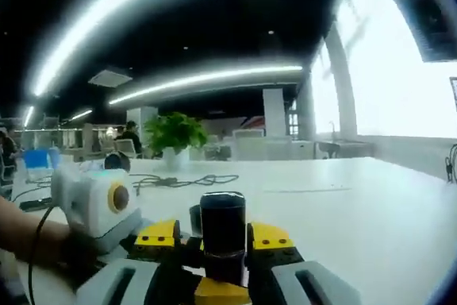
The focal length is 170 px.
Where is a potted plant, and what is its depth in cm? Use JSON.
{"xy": [174, 133], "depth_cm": 82.8}
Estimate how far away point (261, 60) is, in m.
3.506
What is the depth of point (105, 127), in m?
4.343
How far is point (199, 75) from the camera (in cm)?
392.0
